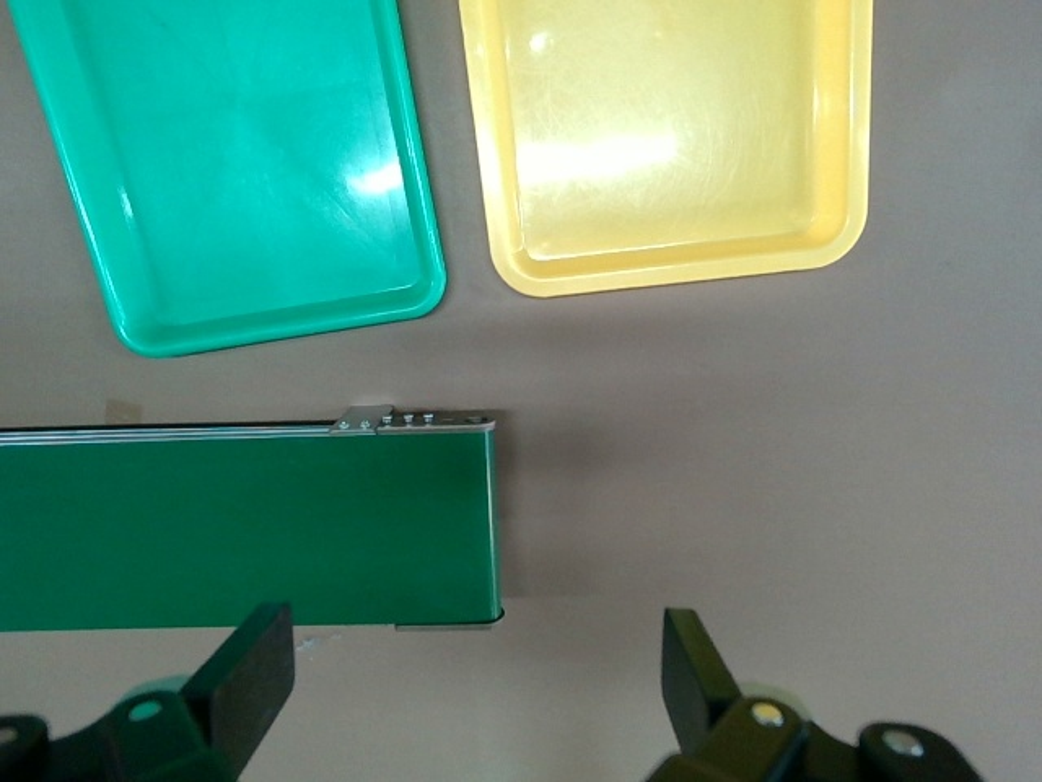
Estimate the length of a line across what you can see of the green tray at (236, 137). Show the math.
True size ~ 25.0 cm
Edge pixels: (68, 181), (417, 126)
Size in pixels = sqrt((417 - 68)**2 + (181 - 126)**2) = 353 px
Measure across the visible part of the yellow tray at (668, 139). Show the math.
True size ~ 26.7 cm
Edge pixels: (479, 148), (866, 148)
Size in pixels = 866 - 479 = 387 px
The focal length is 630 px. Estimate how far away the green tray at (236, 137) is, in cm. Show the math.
Depth = focal length * true size / size in pixels = 630 * 25.0 / 353 = 44.6 cm
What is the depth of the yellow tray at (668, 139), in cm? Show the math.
Depth = focal length * true size / size in pixels = 630 * 26.7 / 387 = 43.5 cm
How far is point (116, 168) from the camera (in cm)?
46.1
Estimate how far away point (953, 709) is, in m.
0.569
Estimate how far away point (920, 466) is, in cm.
51.2
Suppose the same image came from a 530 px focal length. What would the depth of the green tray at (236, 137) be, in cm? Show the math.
Depth = focal length * true size / size in pixels = 530 * 25.0 / 353 = 37.5 cm
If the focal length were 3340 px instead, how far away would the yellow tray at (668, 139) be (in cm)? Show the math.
Depth = focal length * true size / size in pixels = 3340 * 26.7 / 387 = 230.4 cm
